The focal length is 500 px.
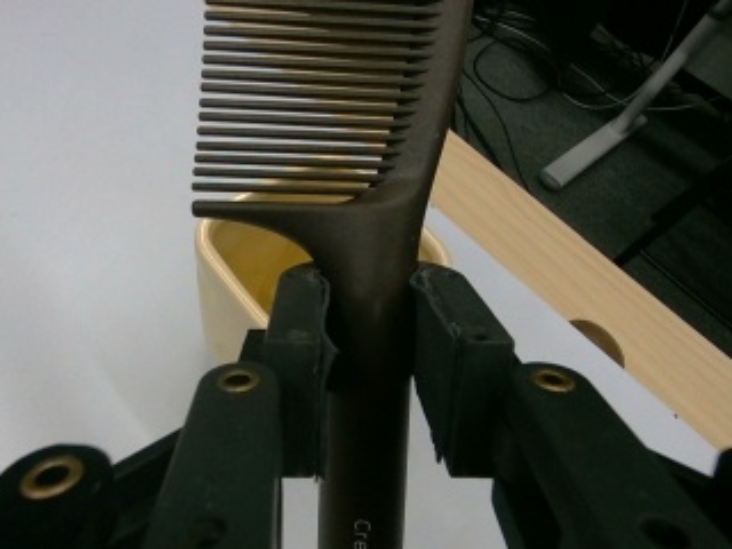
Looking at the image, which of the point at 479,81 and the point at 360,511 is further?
the point at 479,81

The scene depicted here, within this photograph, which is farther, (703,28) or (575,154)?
(575,154)

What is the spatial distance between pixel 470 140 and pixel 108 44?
3.817 ft

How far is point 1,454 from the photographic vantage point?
0.716 feet

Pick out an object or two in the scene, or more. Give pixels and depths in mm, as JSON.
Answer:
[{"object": "comb", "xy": [335, 117], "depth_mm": 97}, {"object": "wooden table", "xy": [577, 300], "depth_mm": 374}]

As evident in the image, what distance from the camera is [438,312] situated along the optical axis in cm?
8.4

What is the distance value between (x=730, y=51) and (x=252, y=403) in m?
1.587

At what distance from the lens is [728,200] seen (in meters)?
0.887

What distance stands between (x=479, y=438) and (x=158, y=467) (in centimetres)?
4.7

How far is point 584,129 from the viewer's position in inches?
61.09

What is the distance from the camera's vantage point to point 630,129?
5.063 ft

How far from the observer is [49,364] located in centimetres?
24.4

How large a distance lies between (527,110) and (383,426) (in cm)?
160.4

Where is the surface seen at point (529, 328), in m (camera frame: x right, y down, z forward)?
(0.102, 0.034, 0.323)

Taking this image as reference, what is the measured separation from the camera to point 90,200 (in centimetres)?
30.0

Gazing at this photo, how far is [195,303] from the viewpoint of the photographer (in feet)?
0.920

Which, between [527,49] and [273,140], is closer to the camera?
[273,140]

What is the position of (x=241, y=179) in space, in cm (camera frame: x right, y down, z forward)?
(-2.4, -1.9, 9.5)
